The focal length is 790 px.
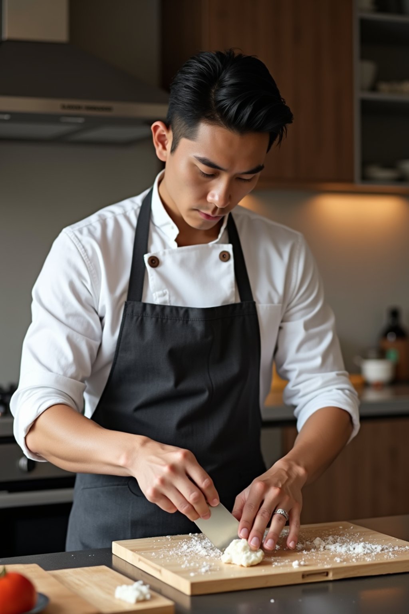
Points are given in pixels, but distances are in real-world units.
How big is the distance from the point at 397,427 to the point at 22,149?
160 centimetres

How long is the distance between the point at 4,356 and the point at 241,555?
1.80 meters

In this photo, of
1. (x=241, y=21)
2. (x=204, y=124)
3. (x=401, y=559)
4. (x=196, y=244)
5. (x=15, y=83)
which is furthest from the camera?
(x=241, y=21)

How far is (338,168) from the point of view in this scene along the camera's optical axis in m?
2.95

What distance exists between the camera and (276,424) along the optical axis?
2.55 metres

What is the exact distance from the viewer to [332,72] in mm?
2910

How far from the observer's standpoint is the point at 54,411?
131 centimetres

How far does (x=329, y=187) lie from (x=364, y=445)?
1.00 m

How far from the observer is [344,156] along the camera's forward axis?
9.69 ft

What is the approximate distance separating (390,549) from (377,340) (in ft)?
7.19

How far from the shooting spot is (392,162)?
3.38m

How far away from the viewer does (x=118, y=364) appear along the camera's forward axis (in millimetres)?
1471

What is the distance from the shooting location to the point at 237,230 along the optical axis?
1649 millimetres

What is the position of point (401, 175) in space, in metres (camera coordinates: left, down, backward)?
(-0.78, -0.52, -3.15)

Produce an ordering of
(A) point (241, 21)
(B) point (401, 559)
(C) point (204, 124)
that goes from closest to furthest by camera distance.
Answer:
(B) point (401, 559) → (C) point (204, 124) → (A) point (241, 21)

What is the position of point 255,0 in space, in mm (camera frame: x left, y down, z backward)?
(-177, -1075, -2785)

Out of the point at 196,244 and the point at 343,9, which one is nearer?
the point at 196,244

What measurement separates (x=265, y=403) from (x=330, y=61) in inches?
50.4

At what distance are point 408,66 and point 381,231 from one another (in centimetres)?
72

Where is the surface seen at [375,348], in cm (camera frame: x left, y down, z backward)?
(-71, 17, -328)

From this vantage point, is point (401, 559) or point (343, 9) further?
point (343, 9)

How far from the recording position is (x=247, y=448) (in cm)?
154

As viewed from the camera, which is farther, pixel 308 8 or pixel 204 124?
pixel 308 8
